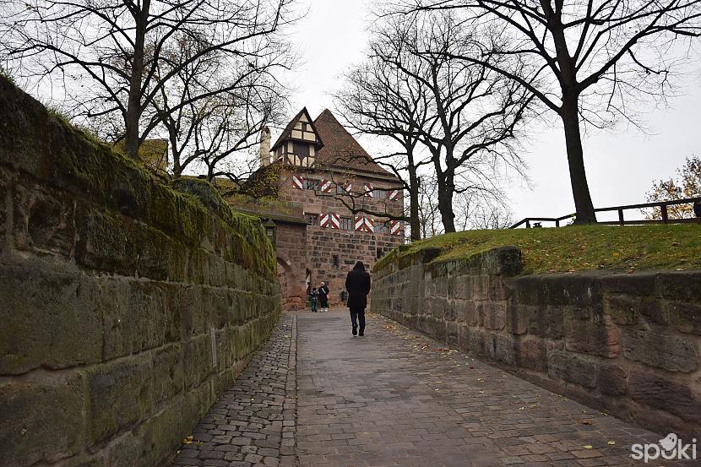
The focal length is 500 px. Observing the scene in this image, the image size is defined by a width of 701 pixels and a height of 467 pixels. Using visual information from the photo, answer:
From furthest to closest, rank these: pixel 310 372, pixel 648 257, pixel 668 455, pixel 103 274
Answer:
pixel 310 372 → pixel 648 257 → pixel 668 455 → pixel 103 274

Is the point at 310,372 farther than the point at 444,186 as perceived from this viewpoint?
No

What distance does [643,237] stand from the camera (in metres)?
6.34

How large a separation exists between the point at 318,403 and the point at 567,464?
2500 millimetres

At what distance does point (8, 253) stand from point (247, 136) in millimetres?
18883

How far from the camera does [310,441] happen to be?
396 cm

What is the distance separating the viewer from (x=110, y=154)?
254 centimetres

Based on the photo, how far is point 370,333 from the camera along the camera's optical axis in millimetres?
12055

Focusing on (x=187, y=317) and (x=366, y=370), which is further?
(x=366, y=370)

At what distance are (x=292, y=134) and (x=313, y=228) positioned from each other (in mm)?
6987

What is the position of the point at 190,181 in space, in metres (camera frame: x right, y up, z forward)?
(-1.52, 0.50, 4.80)

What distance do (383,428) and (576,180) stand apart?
10.6m

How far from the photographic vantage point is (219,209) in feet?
17.6

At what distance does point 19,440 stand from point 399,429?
3065 mm

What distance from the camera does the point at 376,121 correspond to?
23.5m

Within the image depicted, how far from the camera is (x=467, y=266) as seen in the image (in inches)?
315

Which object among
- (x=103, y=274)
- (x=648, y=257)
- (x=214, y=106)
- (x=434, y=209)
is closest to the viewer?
(x=103, y=274)

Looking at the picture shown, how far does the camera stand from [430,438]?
3979 mm

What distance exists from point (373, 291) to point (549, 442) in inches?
667

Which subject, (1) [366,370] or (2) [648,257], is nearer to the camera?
(2) [648,257]

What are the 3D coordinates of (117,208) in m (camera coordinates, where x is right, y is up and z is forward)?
(-1.20, 0.13, 2.61)

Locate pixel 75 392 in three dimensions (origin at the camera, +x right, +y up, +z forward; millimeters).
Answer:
(-1135, -656, 2082)

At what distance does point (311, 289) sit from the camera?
33750mm
